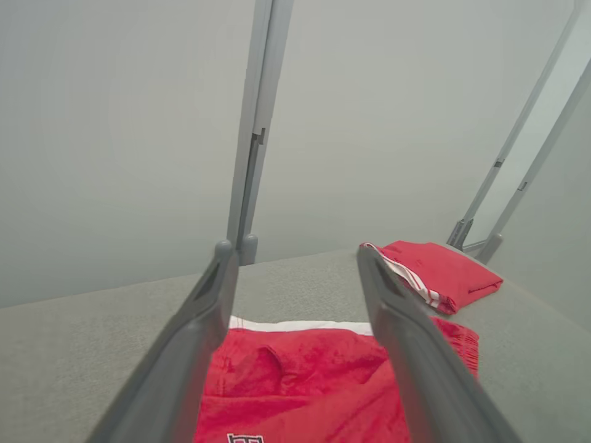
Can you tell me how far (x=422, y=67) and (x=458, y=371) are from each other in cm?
87.0

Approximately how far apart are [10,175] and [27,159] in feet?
0.114

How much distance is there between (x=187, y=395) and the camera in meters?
0.061

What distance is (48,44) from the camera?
39.5cm

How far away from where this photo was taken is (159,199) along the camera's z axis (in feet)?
1.904

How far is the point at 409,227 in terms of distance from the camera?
3.448 feet

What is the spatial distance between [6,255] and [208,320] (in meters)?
0.611

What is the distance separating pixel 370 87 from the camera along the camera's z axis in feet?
2.351

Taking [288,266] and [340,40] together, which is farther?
[340,40]

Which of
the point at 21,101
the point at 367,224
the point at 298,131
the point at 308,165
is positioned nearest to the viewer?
the point at 21,101

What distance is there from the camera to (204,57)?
1.649ft

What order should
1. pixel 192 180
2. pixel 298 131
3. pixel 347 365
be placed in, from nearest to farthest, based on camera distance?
pixel 347 365 → pixel 192 180 → pixel 298 131

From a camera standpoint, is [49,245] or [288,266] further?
[49,245]

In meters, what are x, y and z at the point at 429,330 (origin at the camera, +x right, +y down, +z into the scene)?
(0.032, 0.026, 0.069)

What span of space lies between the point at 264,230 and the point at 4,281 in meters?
0.504

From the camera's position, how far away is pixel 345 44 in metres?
0.628

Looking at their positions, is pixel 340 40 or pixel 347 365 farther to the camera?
pixel 340 40

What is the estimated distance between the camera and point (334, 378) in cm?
25.4

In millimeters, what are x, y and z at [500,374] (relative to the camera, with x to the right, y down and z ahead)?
(250, 186, 344)

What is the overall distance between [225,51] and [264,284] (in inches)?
15.56

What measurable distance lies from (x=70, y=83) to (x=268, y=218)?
457 millimetres

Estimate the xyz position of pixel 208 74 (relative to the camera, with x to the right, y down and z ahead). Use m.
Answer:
(-0.146, -0.248, 0.520)

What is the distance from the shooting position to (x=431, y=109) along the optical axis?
0.824m
